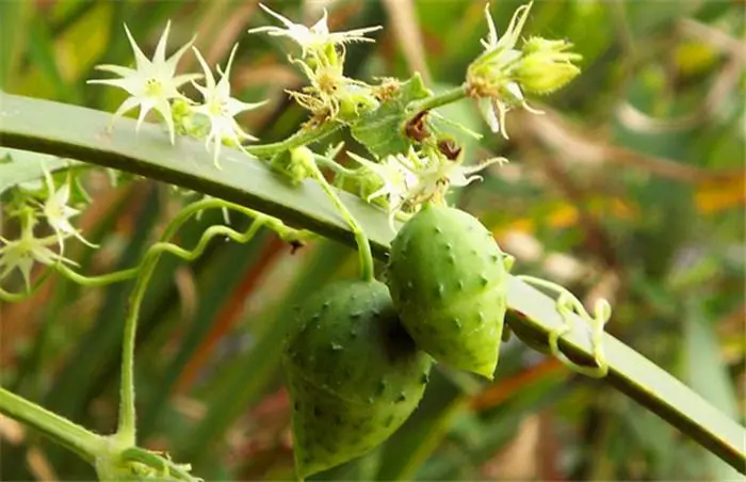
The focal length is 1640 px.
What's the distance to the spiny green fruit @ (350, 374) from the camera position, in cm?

17.2

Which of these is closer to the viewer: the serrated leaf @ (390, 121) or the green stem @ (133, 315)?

serrated leaf

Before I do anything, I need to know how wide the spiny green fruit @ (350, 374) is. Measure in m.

0.015

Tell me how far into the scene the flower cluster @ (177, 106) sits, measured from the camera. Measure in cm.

17.6

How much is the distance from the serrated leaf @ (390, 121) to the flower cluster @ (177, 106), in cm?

2.6

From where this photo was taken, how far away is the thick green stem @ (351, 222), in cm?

16.9

